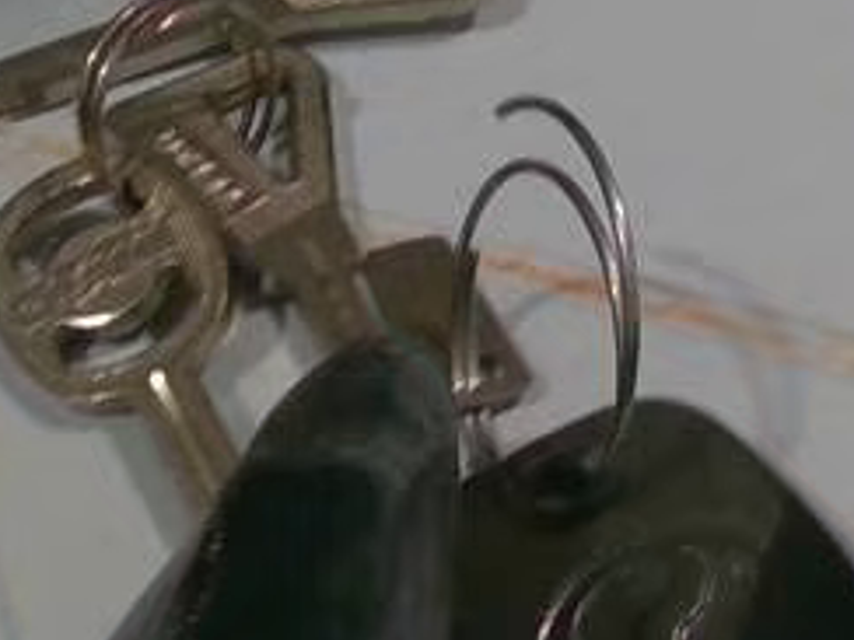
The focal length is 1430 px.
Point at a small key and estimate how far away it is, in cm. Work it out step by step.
Pixel: (106, 288)
Edges: (61, 398), (220, 239)
Apparent size = √((220 - 61)² + (398 - 239)²) = 225 px
Real size ≈ 1.9 cm
Depth = focal length × real size / apparent size = 1430 × 1.9 / 225 = 12.1 cm
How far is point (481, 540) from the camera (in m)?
0.106
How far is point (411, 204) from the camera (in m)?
0.142
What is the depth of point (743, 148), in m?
0.146
